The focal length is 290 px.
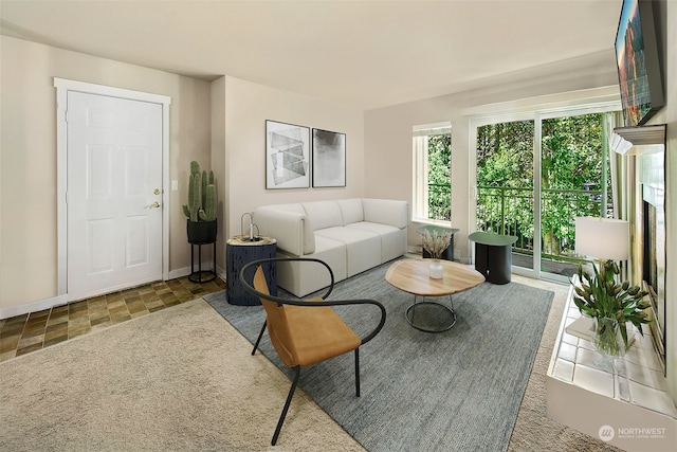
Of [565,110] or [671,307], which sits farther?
[565,110]

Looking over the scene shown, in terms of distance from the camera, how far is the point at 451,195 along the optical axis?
14.5 ft

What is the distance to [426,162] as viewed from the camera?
4812 millimetres

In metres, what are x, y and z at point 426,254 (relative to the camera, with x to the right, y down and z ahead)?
(1.27, 0.41, 4.22)

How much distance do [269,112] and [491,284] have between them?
3590 mm

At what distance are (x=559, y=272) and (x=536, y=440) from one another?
289cm

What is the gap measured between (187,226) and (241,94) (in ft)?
5.79

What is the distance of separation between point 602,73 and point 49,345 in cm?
565

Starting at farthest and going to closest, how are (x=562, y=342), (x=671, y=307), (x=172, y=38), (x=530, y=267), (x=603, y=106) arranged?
(x=530, y=267), (x=603, y=106), (x=172, y=38), (x=562, y=342), (x=671, y=307)

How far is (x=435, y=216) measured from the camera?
4.81 metres

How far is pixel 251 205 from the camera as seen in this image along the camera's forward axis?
3854mm

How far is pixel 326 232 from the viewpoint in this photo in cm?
413

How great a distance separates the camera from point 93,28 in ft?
8.05

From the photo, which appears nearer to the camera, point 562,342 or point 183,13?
point 562,342

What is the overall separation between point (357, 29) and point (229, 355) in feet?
9.08

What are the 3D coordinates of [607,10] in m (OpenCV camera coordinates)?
(2.01, -1.61, 2.18)

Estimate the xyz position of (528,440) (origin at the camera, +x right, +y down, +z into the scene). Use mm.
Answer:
(919, 1039, 1416)

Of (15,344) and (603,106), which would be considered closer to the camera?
(15,344)

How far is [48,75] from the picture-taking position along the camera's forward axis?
9.16ft

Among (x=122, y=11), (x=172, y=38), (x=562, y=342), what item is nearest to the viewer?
(x=562, y=342)

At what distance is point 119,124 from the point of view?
3.22 meters

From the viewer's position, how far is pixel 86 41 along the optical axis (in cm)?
271

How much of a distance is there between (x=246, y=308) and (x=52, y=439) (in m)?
1.56
